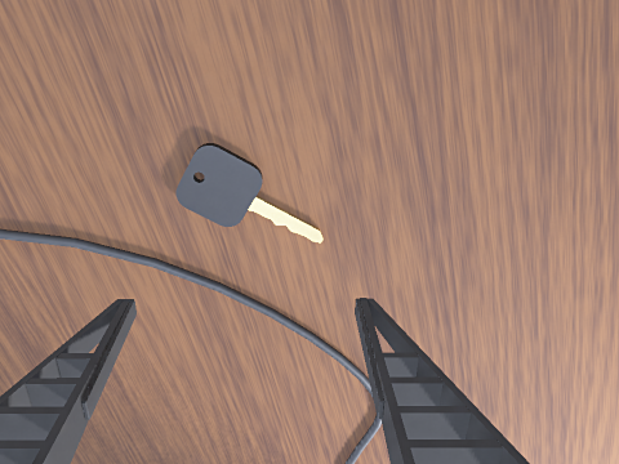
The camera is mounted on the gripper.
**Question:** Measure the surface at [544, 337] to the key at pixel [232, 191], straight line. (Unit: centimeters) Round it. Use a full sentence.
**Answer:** The real-world distance between the surface at [544, 337] and the key at pixel [232, 191] is approximately 14 cm.

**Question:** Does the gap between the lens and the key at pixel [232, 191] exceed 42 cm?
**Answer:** no

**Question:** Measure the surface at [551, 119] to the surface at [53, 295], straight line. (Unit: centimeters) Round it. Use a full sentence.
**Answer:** The actual distance between the surface at [551, 119] and the surface at [53, 295] is close to 20 cm.

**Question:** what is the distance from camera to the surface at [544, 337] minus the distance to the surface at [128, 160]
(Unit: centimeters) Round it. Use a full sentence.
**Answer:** Subtracting the depth of the surface at [128, 160] from that of the surface at [544, 337] gives 4 cm.

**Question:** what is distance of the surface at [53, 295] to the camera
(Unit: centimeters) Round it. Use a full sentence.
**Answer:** In camera coordinates, the surface at [53, 295] has a depth of 20 cm.

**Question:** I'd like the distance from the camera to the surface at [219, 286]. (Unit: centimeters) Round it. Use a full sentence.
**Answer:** The camera sees the surface at [219, 286] at a depth of 20 cm.

